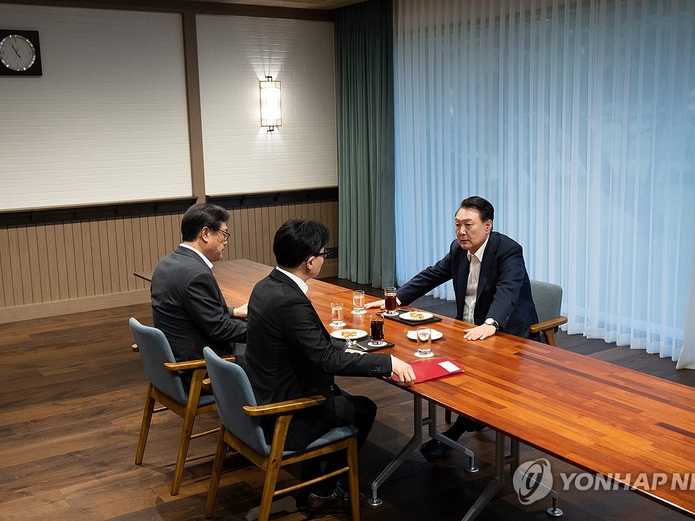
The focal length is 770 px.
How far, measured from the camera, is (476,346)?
11.2 ft

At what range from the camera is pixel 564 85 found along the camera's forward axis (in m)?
5.96

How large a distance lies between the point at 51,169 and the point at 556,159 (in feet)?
15.0

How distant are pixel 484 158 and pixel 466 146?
273 mm

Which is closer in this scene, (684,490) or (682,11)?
(684,490)

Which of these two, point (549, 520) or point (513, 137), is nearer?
point (549, 520)

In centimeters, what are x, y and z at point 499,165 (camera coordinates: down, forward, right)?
(-83, 667, 133)

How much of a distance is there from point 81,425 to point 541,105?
4.18 m

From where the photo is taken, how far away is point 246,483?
377 centimetres

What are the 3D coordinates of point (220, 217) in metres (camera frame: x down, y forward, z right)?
(-0.22, 3.98, -0.66)

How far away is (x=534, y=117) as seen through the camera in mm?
6283

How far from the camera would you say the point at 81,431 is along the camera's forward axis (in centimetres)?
450

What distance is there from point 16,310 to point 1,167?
1.31 meters

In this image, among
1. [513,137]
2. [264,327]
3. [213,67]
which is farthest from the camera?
[213,67]

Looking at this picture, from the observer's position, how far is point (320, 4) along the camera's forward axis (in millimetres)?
8079

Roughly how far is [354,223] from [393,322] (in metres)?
4.62

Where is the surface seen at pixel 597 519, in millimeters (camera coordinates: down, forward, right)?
(1122, 3301, 1082)

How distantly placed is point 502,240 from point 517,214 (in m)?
2.68

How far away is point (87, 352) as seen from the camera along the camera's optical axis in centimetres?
608

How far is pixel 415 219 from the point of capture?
7.78 metres

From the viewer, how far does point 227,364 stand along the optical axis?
2.90 metres

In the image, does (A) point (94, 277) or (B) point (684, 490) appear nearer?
(B) point (684, 490)

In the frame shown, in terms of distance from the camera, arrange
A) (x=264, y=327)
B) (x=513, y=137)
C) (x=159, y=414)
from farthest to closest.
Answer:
(x=513, y=137) → (x=159, y=414) → (x=264, y=327)
